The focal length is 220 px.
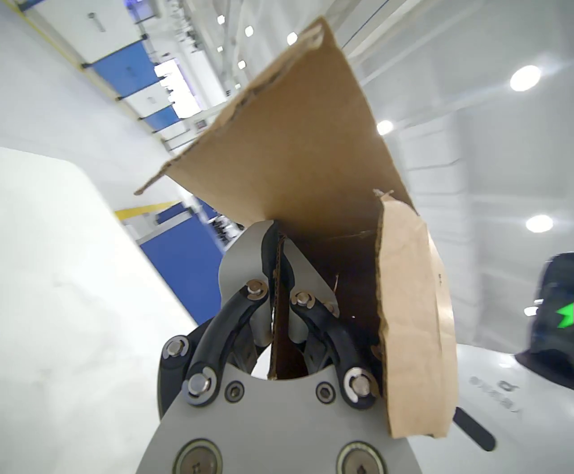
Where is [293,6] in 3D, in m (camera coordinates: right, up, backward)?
(0.276, 4.837, -4.070)

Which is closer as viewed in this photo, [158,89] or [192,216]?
[192,216]

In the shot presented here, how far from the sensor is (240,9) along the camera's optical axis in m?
4.20

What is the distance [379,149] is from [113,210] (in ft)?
8.31

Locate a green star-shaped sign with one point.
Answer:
(563, 313)

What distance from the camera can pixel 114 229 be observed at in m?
0.51

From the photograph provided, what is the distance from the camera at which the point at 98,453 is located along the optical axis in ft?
0.70

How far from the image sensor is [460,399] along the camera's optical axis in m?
0.30

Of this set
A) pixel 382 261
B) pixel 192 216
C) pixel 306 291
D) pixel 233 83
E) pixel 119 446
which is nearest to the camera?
pixel 382 261

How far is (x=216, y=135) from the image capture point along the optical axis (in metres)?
0.08

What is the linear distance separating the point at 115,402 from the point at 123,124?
4686mm

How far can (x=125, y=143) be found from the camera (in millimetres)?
3216

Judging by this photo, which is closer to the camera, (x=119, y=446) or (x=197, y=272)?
(x=119, y=446)

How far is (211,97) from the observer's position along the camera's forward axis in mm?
5875

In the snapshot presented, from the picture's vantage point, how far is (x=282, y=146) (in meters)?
0.08

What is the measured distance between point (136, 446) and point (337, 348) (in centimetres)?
37.8

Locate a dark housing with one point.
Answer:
(544,359)

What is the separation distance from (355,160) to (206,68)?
7.43m

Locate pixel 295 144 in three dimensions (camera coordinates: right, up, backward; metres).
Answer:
(0.006, 0.037, -0.081)
